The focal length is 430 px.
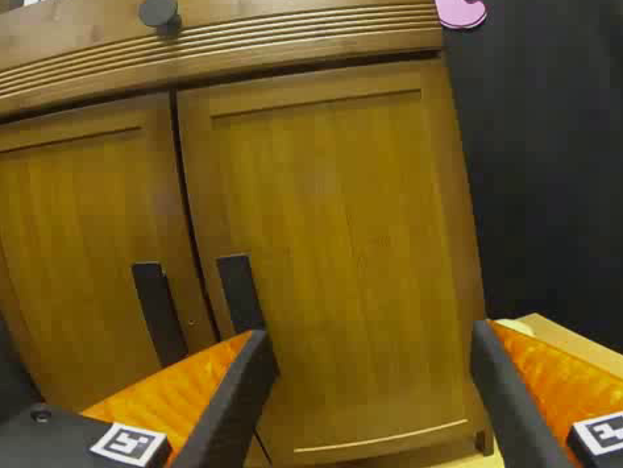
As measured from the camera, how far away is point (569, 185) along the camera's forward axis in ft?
3.18

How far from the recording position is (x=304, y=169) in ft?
1.34

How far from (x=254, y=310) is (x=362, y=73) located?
0.29m

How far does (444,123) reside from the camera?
15.73 inches

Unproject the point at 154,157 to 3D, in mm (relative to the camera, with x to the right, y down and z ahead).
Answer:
(-164, -83, 409)

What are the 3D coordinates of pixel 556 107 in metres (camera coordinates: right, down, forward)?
(0.657, -0.361, 0.940)

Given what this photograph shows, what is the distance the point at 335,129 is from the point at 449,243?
17.8 cm

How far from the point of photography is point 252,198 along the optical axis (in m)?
0.41

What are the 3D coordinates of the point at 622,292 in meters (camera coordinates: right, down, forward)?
(0.856, 0.238, 0.951)

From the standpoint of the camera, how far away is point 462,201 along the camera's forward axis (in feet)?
1.35

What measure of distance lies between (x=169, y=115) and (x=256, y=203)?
13.8 cm

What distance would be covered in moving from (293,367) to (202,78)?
14.23 inches

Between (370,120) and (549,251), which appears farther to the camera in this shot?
(549,251)

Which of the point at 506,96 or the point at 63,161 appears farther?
the point at 506,96

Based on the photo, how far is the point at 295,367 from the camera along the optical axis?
1.482ft

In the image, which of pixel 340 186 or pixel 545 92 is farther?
pixel 545 92

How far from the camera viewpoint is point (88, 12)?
0.37 meters

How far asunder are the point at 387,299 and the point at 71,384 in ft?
1.36

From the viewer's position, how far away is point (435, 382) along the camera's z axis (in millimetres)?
460

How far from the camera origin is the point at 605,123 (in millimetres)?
931

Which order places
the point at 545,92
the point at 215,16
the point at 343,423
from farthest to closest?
1. the point at 545,92
2. the point at 343,423
3. the point at 215,16

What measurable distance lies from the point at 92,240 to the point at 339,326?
0.28 m

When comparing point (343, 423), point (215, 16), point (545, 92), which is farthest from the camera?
point (545, 92)
